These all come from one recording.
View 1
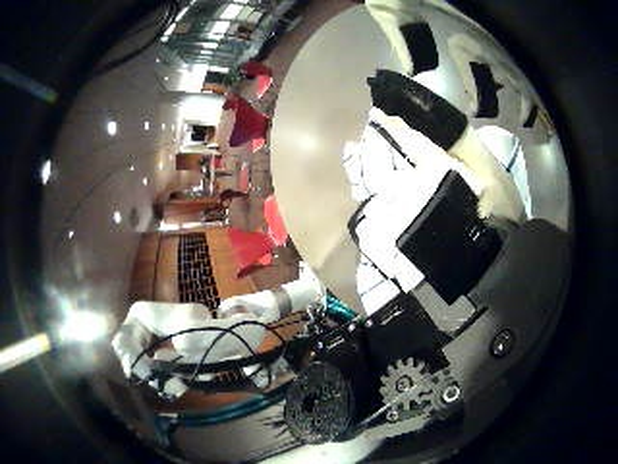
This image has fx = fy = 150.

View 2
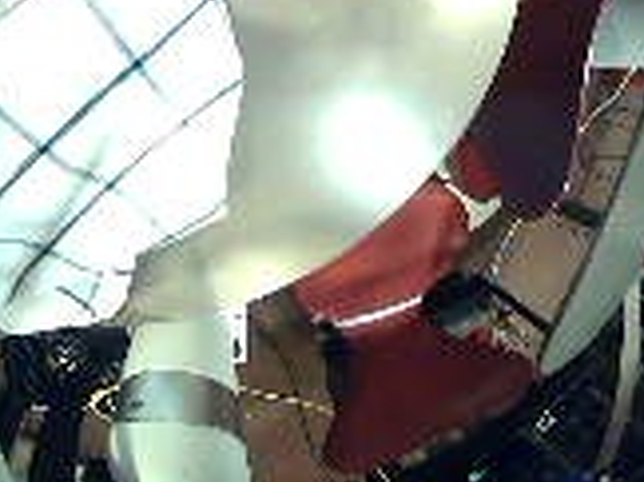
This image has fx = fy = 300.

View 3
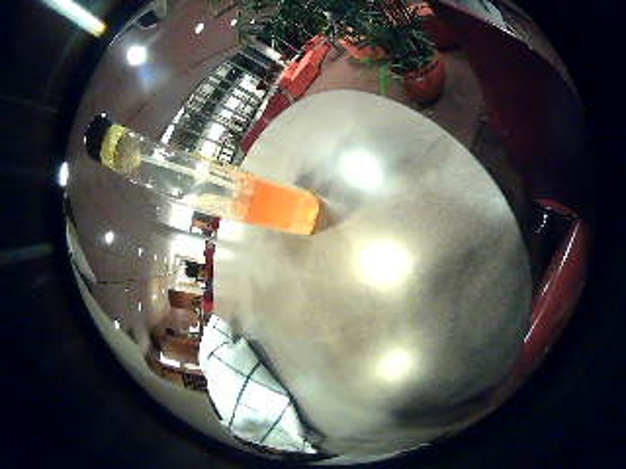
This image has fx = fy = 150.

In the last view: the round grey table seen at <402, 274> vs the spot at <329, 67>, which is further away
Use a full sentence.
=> Of the round grey table seen at <402, 274> and the spot at <329, 67>, the one with the larger depth is the spot at <329, 67>.
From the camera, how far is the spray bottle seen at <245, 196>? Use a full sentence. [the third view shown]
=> The camera sees the spray bottle seen at <245, 196> at a depth of 0.08m.
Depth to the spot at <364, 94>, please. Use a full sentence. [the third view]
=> The estimated depth of the spot at <364, 94> from the camera is 0.13m.
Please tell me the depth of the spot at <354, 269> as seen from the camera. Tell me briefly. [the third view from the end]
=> The depth of the spot at <354, 269> is 0.29m.
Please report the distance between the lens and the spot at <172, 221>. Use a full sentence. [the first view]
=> From the look of it, the spot at <172, 221> is 3.79m from the camera.
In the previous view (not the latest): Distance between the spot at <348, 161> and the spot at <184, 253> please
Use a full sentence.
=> The Euclidean distance from the spot at <348, 161> to the spot at <184, 253> measures 0.14m.
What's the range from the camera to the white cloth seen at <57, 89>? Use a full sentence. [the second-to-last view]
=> The camera is separated from the white cloth seen at <57, 89> by 0.08m.
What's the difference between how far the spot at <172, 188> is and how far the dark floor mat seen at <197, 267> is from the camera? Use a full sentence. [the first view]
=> How much farther the spot at <172, 188> is than the dark floor mat seen at <197, 267> from the camera: 1.31m.
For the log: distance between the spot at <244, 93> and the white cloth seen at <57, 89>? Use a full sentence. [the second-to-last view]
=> Between the spot at <244, 93> and the white cloth seen at <57, 89>, the distance is 0.12m.
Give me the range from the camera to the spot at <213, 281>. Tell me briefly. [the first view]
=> From the lens, the spot at <213, 281> is about 2.83m away.
